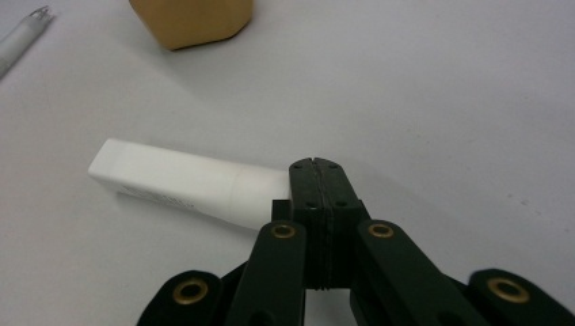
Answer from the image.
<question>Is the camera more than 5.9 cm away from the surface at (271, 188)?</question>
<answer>Yep.</answer>
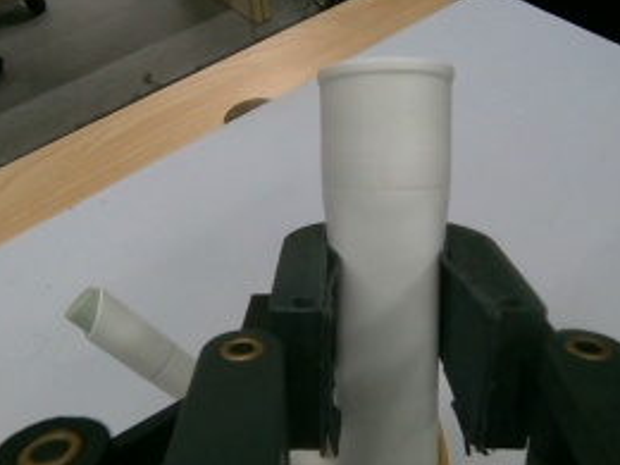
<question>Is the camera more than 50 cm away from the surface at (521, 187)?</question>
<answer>Nope.</answer>
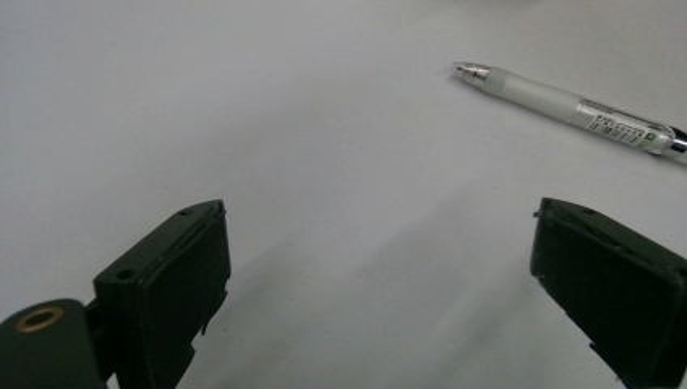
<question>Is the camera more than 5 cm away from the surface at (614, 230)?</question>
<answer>Yep.</answer>
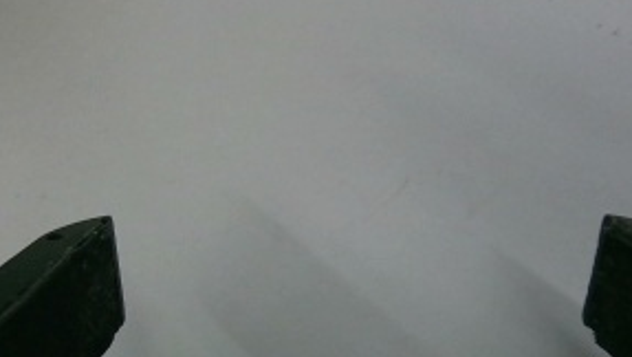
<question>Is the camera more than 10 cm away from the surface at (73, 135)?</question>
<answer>Yep.</answer>
